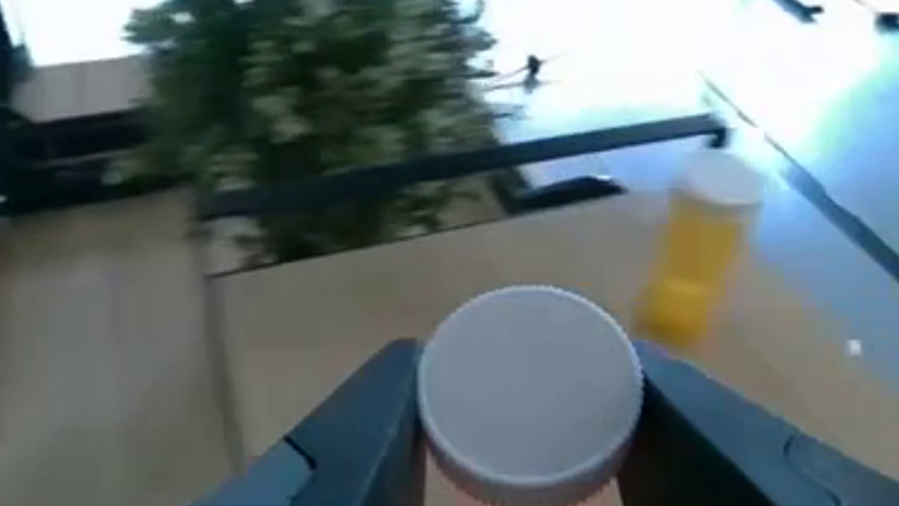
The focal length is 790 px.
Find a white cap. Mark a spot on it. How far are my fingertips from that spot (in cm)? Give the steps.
Where the fingertips would meet: at (528, 368), depth ≈ 10.9 cm
White cap: at (529, 362), depth ≈ 9.1 cm
Forward = object depth - fingertip depth = 9.1 - 10.9 = -1.8 cm
Right of the fingertips ≈ -0.2 cm
Down from the fingertips ≈ -0.4 cm
Total distance = sqrt(forward^2 + right^2 + down^2) = sqrt((-1.8)^2 + (-0.2)^2 + (-0.4)^2) = 1.9 cm
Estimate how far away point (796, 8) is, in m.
2.763
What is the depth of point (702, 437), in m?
0.075
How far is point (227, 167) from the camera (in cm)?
32.1
